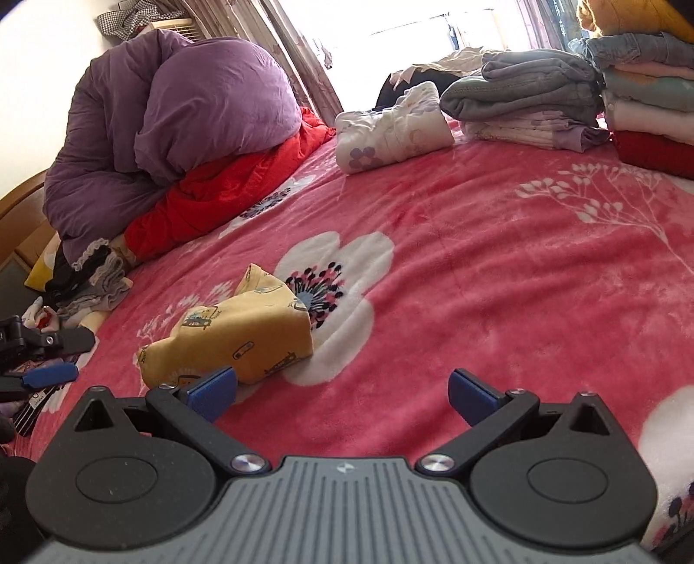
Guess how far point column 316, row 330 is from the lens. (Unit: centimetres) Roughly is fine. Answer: 29 centimetres
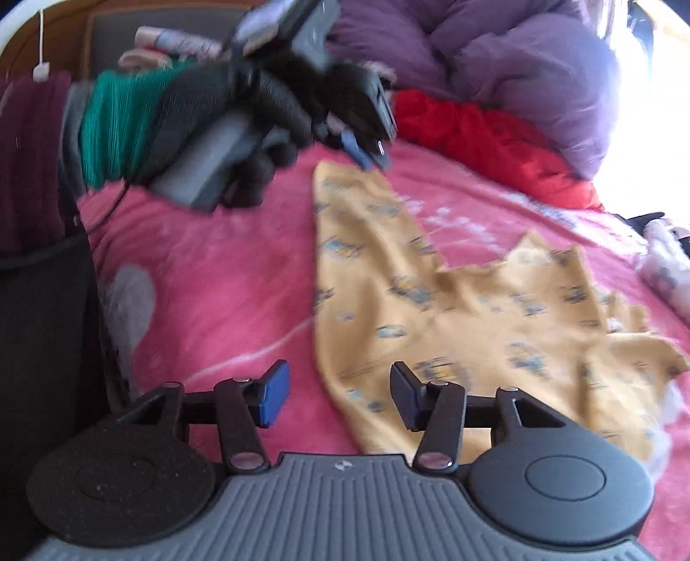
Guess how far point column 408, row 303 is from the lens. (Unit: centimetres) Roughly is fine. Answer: 21 centimetres
